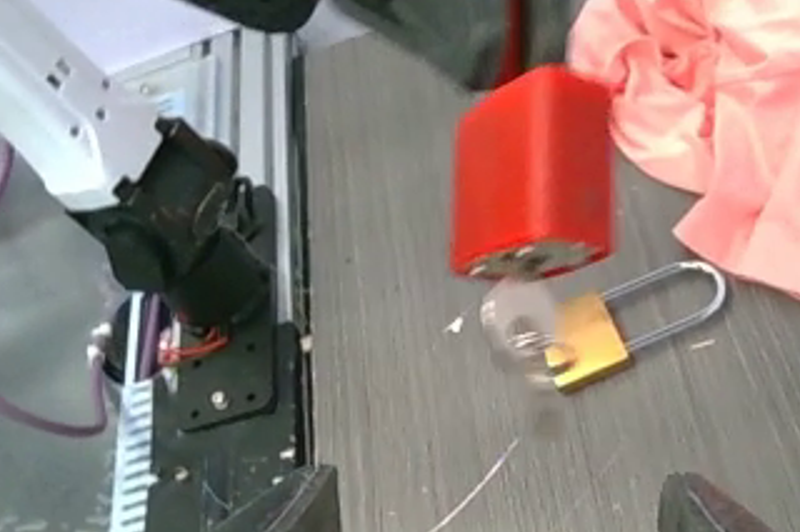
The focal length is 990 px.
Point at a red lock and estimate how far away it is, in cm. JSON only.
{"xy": [533, 156], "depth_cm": 16.3}
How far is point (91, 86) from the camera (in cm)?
52.0
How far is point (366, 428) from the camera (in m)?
0.602
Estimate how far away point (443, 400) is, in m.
0.596
